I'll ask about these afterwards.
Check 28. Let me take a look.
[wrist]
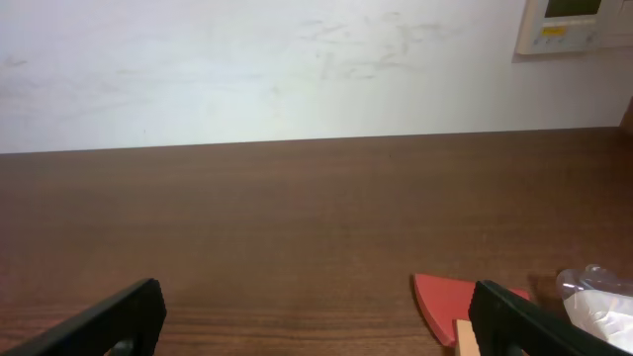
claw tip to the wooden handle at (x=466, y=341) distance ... 21 centimeters
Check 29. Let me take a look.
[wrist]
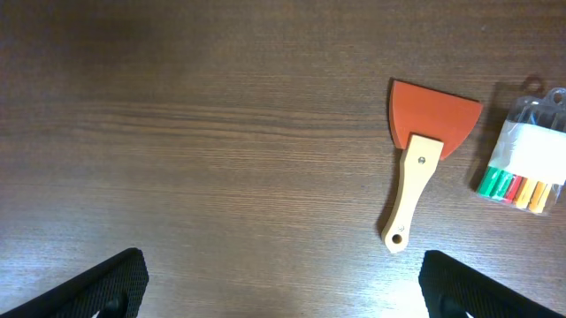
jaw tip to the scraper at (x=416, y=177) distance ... 26 centimeters
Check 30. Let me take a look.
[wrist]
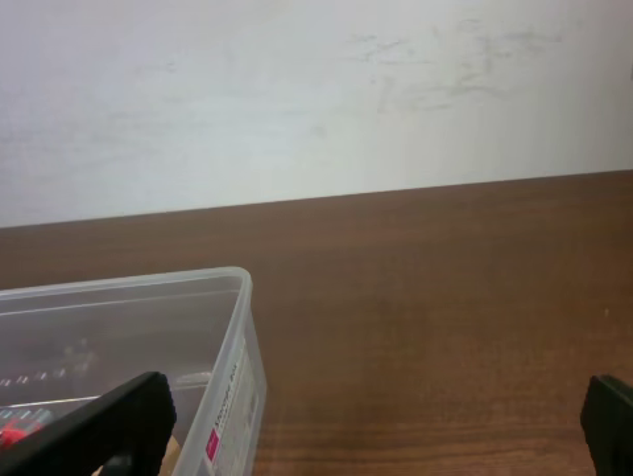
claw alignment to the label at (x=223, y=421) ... left: 7 centimeters / down: 10 centimeters
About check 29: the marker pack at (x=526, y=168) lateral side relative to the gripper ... right
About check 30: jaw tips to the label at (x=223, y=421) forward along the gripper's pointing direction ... 8 centimeters
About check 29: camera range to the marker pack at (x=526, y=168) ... 28 centimeters
